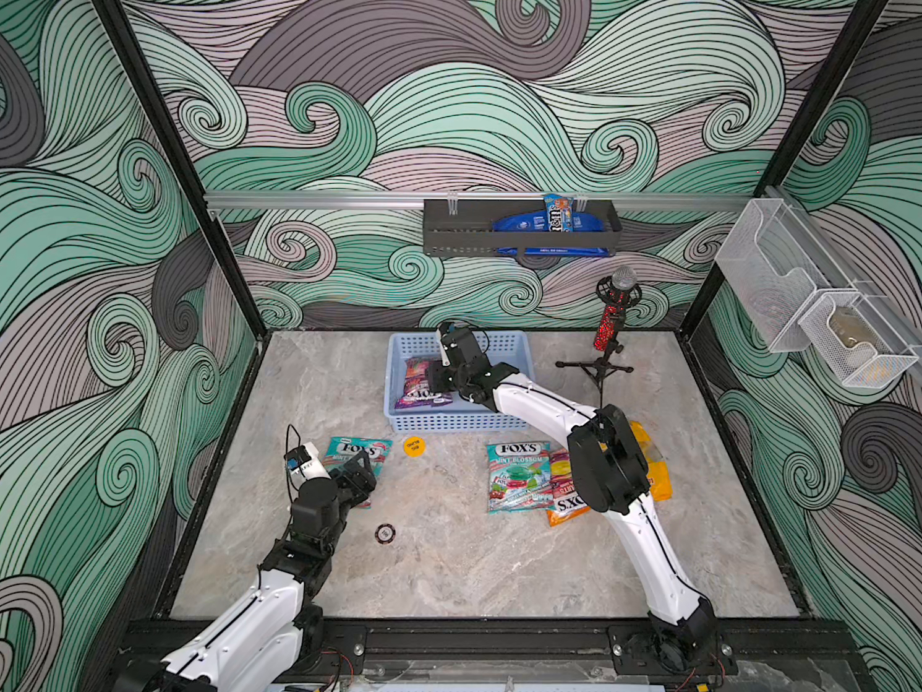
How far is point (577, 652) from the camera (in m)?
0.76
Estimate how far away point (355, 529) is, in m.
0.89
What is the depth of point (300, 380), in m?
1.13
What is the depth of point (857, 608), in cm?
75.5
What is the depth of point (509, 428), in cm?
101.4
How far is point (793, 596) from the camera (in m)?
0.82
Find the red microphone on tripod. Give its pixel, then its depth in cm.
(616, 293), 97.7 cm
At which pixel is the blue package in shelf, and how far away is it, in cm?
(530, 221), 94.4 cm
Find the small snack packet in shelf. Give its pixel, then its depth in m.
(559, 208), 0.928 m
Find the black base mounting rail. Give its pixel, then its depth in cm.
(806, 655), 74.8 cm
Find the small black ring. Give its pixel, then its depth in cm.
(384, 533), 87.5 cm
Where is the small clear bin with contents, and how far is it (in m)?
(844, 328), 0.689 m
